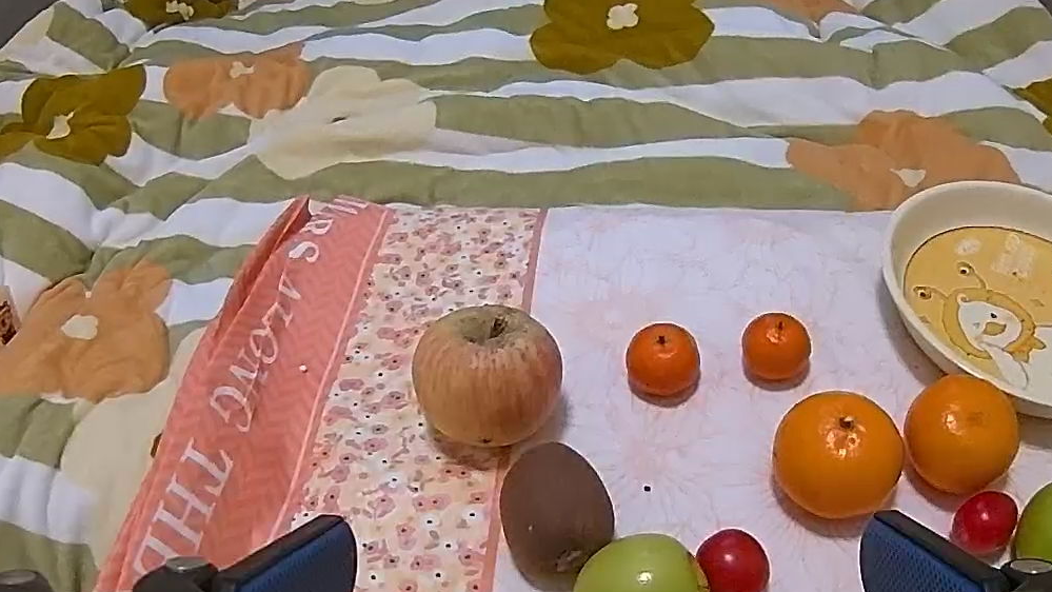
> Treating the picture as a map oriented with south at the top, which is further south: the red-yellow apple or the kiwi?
The red-yellow apple
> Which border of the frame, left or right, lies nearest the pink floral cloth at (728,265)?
Right
